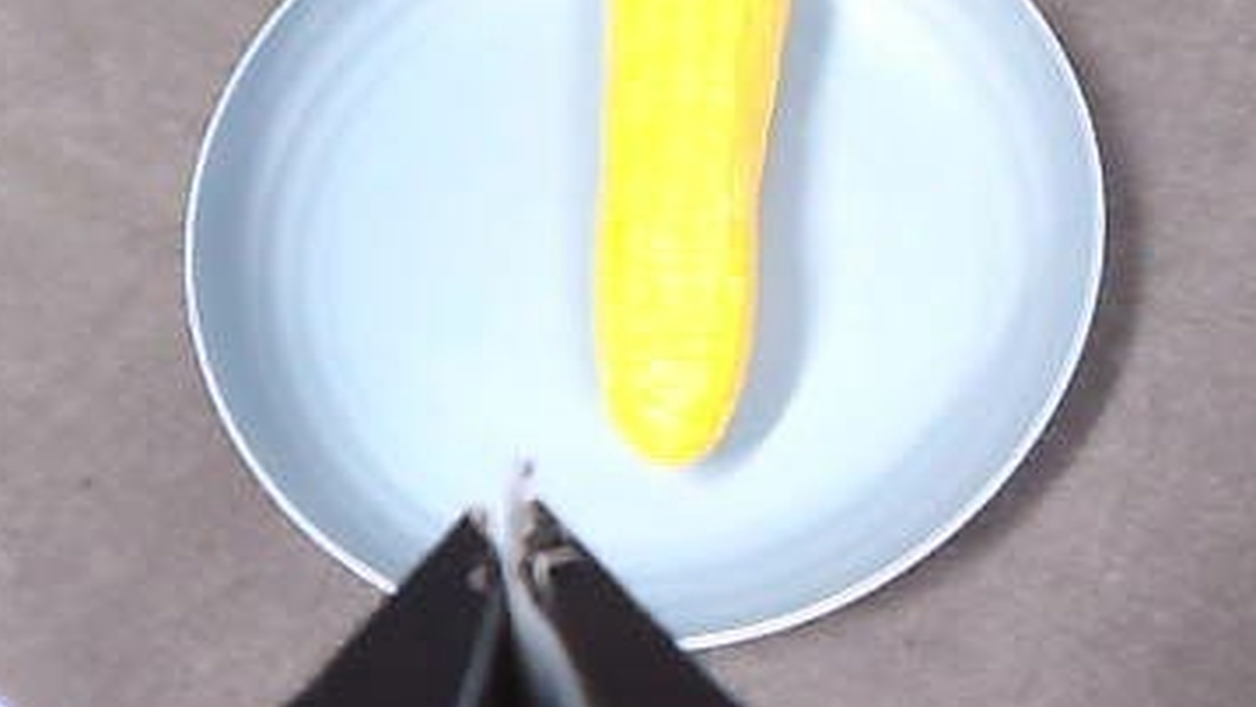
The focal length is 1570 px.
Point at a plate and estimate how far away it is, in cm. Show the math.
Pixel: (383, 253)
Opposite edges: (205, 144), (1095, 314)
Size in pixels = sqrt((1095 - 205)^2 + (314 - 144)^2) = 906 px
Real size: about 19.9 cm
Depth = focal length * real size / size in pixels = 1570 * 19.9 / 906 = 34.5 cm
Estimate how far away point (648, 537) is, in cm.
32.7
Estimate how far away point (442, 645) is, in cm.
10.3
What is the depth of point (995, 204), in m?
0.346
